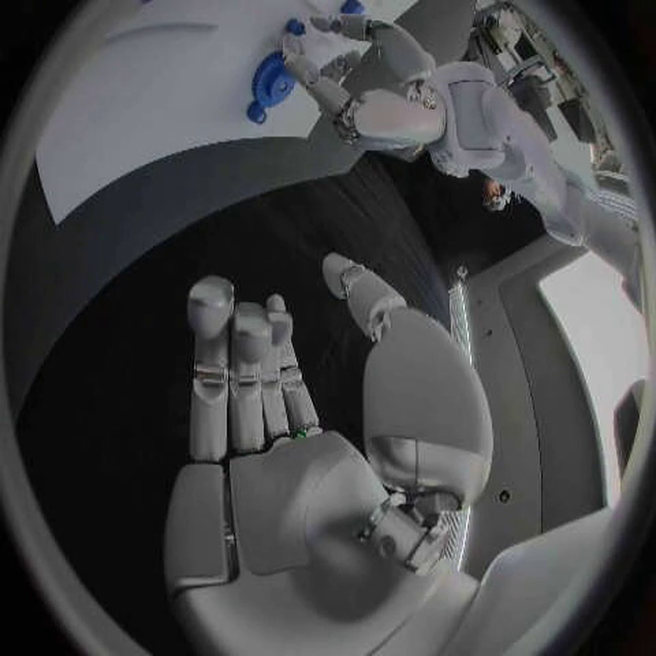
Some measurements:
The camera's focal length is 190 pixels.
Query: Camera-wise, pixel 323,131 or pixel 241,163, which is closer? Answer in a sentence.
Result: Looking at pixel 323,131 and pixel 241,163, the camera sits closer to pixel 241,163.
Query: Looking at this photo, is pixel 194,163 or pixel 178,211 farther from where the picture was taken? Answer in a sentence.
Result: Comparing pixel 178,211 and pixel 194,163, the more distant object is pixel 178,211.
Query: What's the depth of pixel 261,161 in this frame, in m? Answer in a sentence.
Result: From the viewpoint of this photo, pixel 261,161 is 0.272 m away.
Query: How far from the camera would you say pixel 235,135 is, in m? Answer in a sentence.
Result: In camera coordinates, pixel 235,135 has a depth of 0.174 m.
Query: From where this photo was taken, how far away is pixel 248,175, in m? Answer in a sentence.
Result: The camera sees pixel 248,175 at a depth of 0.276 m.
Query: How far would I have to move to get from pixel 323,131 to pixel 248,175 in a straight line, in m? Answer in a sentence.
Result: The Euclidean distance from pixel 323,131 to pixel 248,175 measures 0.191 m.
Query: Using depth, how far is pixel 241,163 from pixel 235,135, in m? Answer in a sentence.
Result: The Euclidean distance from pixel 241,163 to pixel 235,135 measures 0.064 m.
